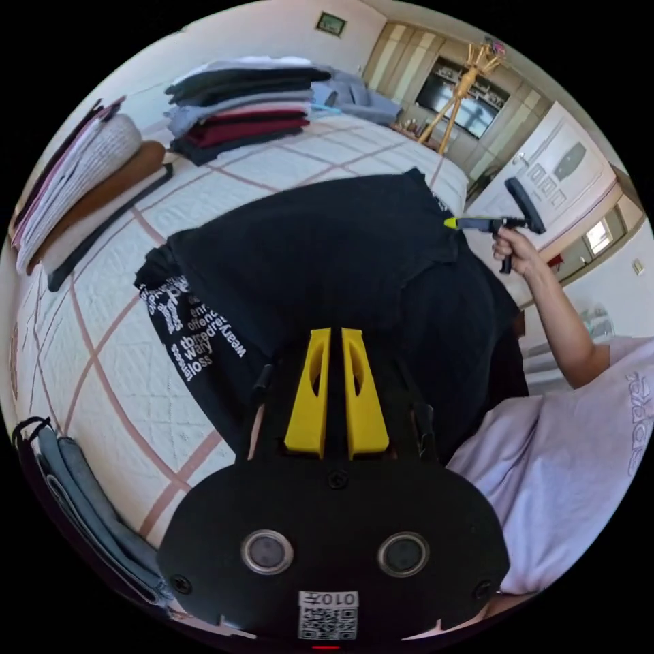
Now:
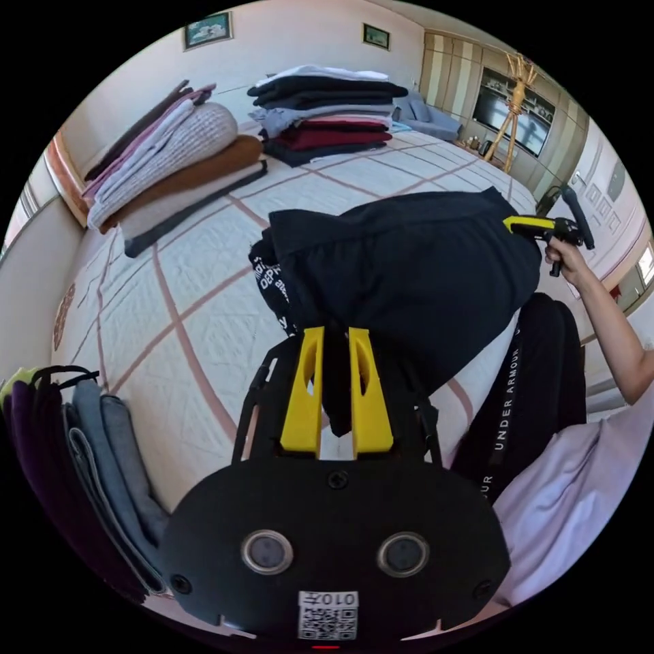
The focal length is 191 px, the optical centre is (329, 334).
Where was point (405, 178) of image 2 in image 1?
[313, 165]
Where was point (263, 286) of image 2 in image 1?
[151, 312]
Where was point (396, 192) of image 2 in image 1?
[299, 183]
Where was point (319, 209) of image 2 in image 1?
[209, 214]
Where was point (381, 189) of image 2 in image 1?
[283, 180]
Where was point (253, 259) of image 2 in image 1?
[139, 287]
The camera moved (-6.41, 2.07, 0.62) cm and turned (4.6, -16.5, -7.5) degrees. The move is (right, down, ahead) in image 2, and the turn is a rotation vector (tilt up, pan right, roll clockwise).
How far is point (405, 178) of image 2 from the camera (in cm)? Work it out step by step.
In image 1: (313, 165)
Lens distortion: too large to triangulate
Depth by eye ≈ 31.3 cm
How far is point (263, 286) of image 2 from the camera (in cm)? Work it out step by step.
In image 1: (151, 312)
Lens distortion: too large to triangulate
Depth by eye ≈ 18.7 cm
